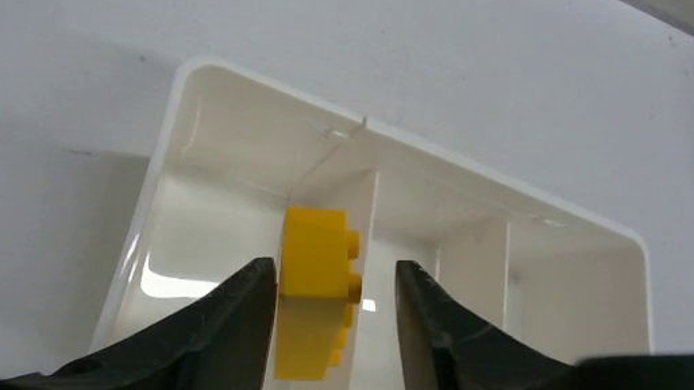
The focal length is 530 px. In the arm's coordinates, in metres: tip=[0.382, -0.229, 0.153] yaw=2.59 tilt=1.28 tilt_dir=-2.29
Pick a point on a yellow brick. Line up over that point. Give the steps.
Yellow brick: at (315, 277)
Spot straight below the gripper: (341, 271)
Offset right in the image ≈ -0.011 m
Offset up in the image ≈ -0.005 m
Image right, in the arm's axes = (cos(yaw), sin(yaw)) = (cos(2.59), sin(2.59)) = (-0.852, 0.524)
Image up, in the arm's axes = (-sin(yaw), cos(yaw)) = (-0.524, -0.852)
Move = offset right * image right + offset up * image up = -0.011 * (-0.852, 0.524) + (-0.005) * (-0.524, -0.852) = (0.012, -0.002) m
Target = tip + move = (0.382, -0.229) + (0.012, -0.002) = (0.394, -0.231) m
Distance to move = sqrt(0.012^2 + (-0.002)^2) = 0.012 m
Already lined up (within 0.02 m)? 0.012 < 0.02, so yes
